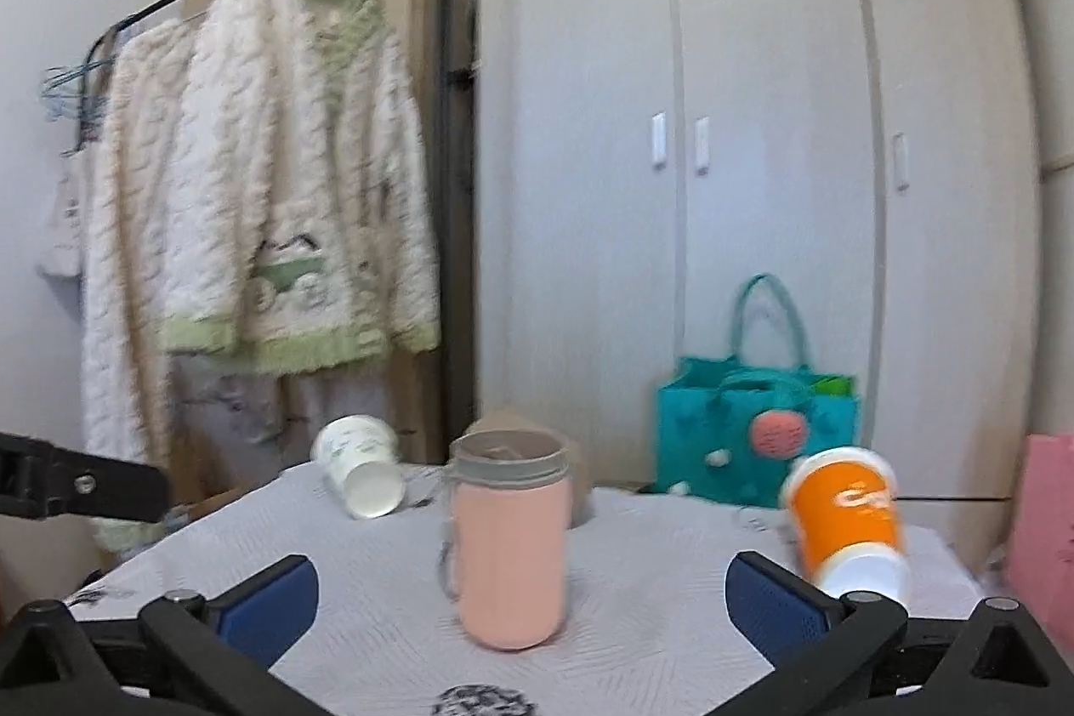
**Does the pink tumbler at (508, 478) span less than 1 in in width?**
No.

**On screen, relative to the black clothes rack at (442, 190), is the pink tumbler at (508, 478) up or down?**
Down.

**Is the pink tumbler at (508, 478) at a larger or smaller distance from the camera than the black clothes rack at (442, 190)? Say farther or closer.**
Closer.

